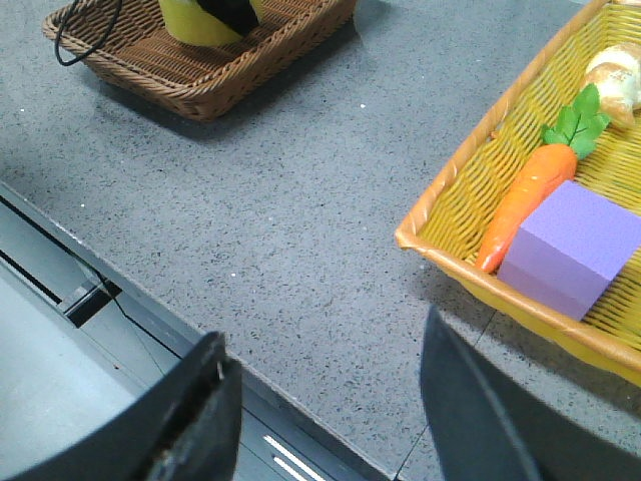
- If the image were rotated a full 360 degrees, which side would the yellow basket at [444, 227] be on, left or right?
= right
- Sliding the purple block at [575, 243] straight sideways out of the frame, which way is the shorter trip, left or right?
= right
